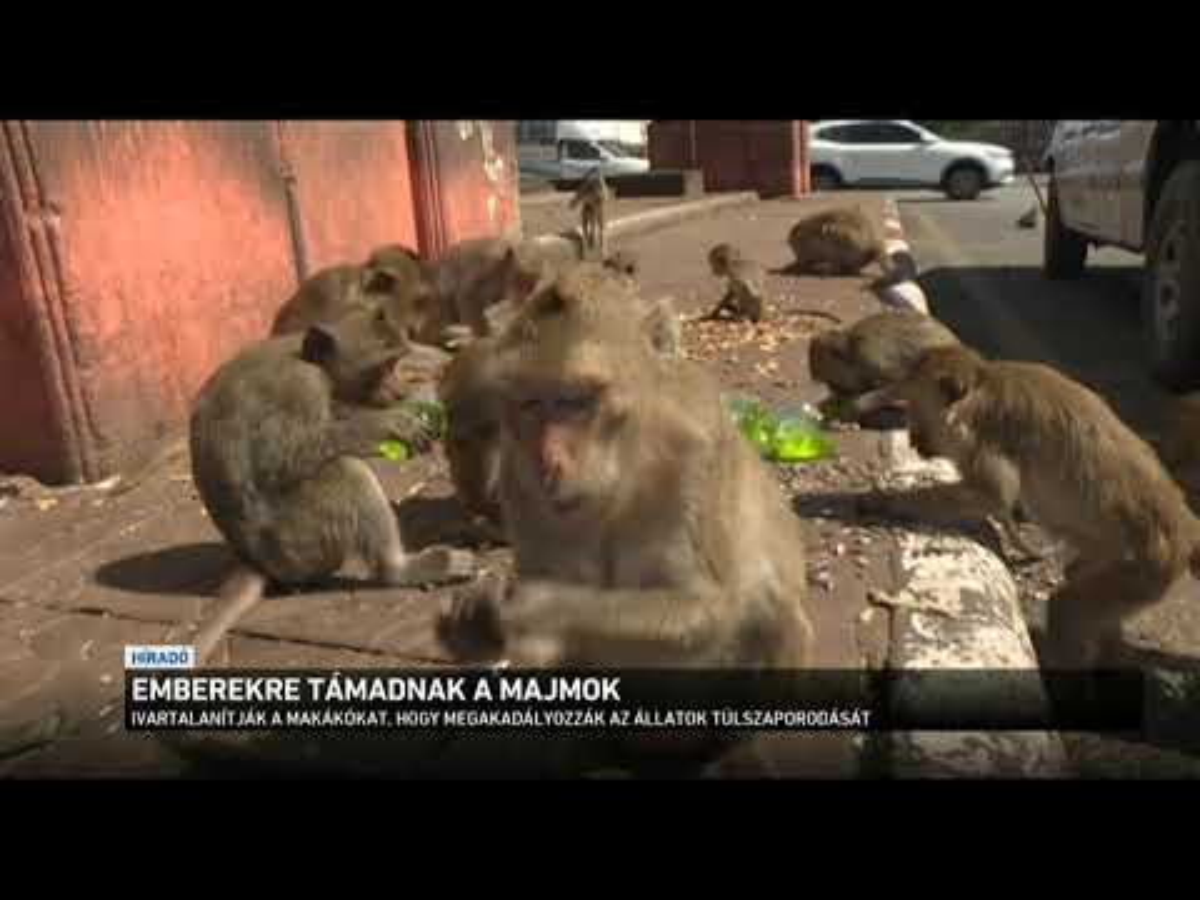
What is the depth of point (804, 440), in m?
4.984
